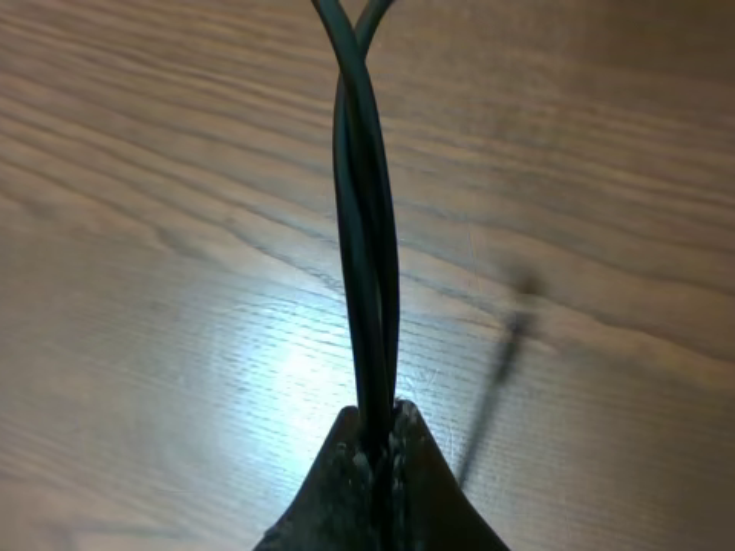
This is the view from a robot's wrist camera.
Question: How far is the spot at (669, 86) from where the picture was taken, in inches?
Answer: 7.9 in, roughly.

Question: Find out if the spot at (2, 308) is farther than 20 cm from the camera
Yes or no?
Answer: Yes

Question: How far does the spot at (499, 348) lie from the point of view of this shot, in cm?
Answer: Maybe 24.3 cm.

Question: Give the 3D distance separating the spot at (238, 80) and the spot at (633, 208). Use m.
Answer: I get 0.188 m.

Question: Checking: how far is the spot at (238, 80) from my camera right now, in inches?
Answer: About 9.2 in from the camera.

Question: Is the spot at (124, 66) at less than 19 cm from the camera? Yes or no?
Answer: No

